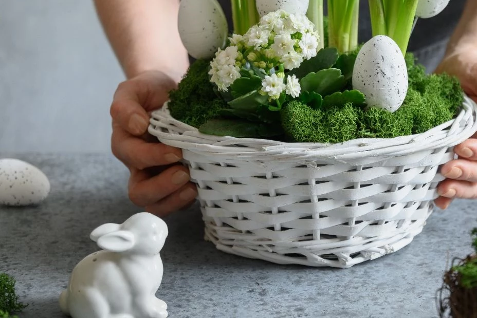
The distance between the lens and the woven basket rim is 69.0 cm.
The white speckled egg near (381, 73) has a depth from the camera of 73.0 cm.
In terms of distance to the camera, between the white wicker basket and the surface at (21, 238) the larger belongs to the surface at (21, 238).
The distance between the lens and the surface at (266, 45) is 72.8 cm.
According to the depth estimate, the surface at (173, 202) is 81.9 cm from the camera.
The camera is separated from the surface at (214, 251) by 80.0 cm.
